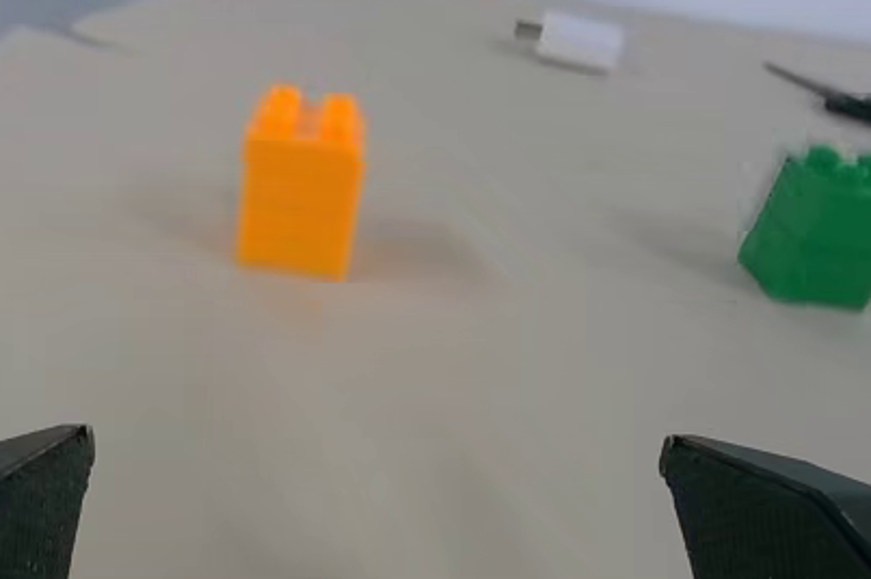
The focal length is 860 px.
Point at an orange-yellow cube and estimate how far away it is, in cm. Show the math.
Pixel: (303, 180)
Edges: (243, 174), (359, 189)
Size in the image = sqrt((359 - 243)**2 + (189 - 174)**2) = 117 px
Real size ~ 3.0 cm
Distance from the camera = focal length * real size / size in the image = 860 * 3.0 / 117 = 22.1 cm
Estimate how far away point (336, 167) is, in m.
0.220
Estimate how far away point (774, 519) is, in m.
0.080
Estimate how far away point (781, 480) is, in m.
0.080
